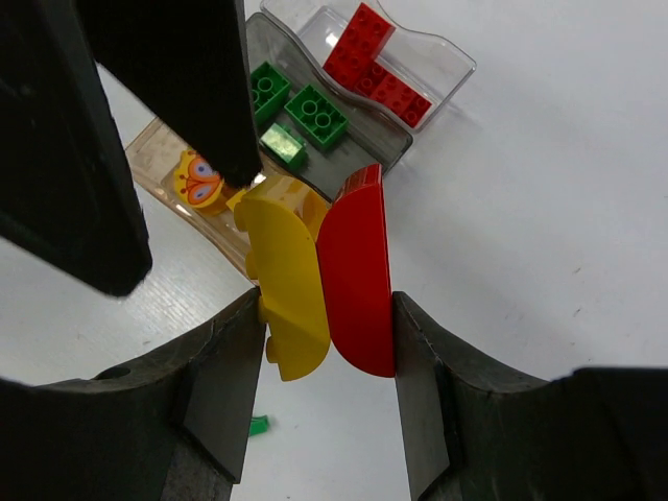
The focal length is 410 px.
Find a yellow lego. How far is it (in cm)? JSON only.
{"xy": [282, 213], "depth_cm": 11.5}
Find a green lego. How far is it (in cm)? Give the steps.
Pixel: (324, 124)
Edge pixels: (295, 96), (337, 138)
Size in the image = √((337 − 295)² + (138 − 96)²) = 59 px
Actual size ≈ 5.2 cm
Distance from the camera = focal length × actual size / size in the image = 410 × 5.2 / 59 = 36.1 cm
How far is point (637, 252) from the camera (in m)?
0.373
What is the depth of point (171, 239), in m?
0.360
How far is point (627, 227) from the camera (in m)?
0.376
